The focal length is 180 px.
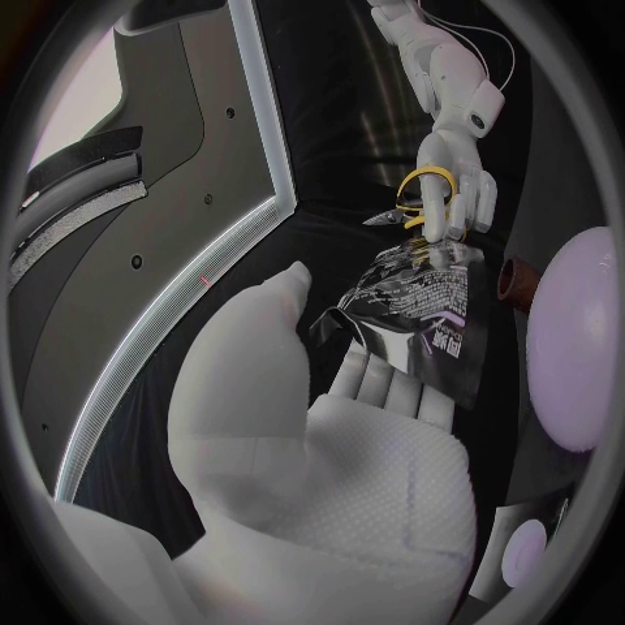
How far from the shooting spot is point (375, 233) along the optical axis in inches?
44.61

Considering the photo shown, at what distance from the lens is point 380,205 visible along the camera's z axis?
1.16m

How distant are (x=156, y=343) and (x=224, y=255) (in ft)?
2.46

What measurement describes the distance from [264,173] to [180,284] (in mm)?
961

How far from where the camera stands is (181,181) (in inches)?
33.21

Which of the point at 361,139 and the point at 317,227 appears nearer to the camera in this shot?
the point at 361,139

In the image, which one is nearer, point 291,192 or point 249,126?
point 249,126

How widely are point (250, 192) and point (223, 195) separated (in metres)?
0.23

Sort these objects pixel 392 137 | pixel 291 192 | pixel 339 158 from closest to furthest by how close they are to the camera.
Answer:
pixel 392 137, pixel 339 158, pixel 291 192

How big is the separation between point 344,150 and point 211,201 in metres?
1.00

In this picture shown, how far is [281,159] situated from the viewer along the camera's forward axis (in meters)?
1.29

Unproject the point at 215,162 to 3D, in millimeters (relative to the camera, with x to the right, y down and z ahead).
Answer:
(-688, -843, 950)

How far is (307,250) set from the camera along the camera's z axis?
1.20 meters

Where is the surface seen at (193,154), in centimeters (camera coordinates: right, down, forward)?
(-79.4, -83.6, 82.1)

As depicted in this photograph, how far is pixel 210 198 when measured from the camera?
1.03 m

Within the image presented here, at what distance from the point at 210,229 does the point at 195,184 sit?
290mm

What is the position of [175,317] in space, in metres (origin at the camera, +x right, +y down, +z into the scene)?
(-1.014, 0.027, 1.053)

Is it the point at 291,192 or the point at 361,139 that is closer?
the point at 361,139

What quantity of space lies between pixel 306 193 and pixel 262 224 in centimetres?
48.0

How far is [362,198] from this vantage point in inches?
48.17

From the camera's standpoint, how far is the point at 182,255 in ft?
3.36

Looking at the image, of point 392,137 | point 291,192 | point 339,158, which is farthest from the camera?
point 291,192

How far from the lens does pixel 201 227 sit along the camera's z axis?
1.06 meters
